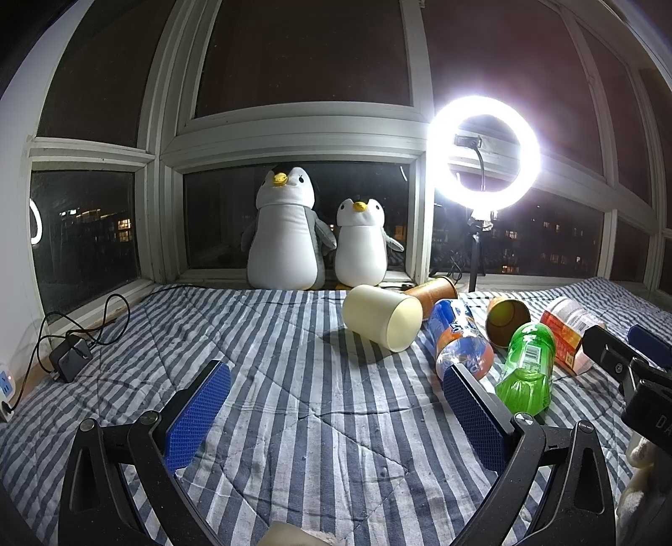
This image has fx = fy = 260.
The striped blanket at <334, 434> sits 19.8 cm from the camera.
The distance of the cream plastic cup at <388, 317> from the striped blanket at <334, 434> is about 15.3 cm.
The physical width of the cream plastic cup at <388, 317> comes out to 7.0 cm.
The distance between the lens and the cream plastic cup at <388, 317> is 30.3 cm.
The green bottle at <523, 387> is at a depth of 18.2 cm.
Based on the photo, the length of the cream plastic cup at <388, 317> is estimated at 11.2 cm.
